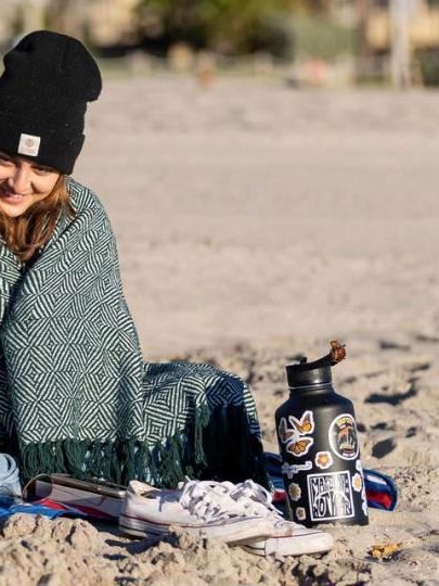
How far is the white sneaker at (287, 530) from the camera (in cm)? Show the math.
Edge pixels: (235, 485), (329, 550)
True size parallel to the image plane ≈ 28.6 cm
Size in the image = √((329 - 235)² + (550 - 485)²) = 114 px
Focal length ≈ 2880 px
Depth = focal length · true size / size in the image = 2880 · 28.6 / 114 = 722.5 cm
